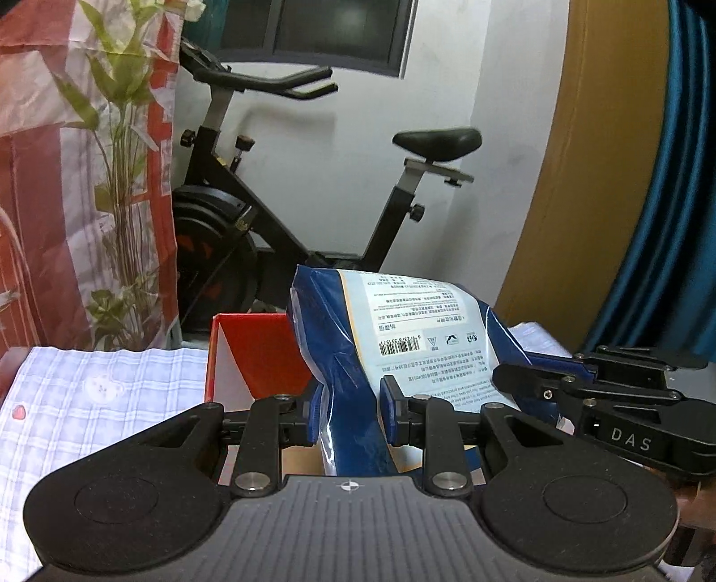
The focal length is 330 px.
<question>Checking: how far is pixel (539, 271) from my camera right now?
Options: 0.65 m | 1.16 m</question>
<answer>0.65 m</answer>
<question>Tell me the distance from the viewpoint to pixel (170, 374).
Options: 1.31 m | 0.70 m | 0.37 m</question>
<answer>0.37 m</answer>
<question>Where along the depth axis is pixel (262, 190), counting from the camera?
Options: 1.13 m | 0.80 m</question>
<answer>1.13 m</answer>
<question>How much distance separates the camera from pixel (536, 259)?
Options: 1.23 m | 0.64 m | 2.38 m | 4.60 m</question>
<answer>0.64 m</answer>
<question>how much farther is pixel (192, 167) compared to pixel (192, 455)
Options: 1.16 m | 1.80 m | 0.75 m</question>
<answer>0.75 m</answer>
